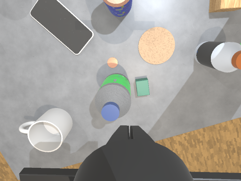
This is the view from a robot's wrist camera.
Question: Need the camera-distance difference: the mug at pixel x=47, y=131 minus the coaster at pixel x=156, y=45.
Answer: It's 7.2 cm farther away.

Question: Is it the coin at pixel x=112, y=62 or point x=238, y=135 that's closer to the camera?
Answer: The coin at pixel x=112, y=62, by the look of it.

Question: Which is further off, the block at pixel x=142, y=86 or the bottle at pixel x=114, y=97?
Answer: I'd go with the block.

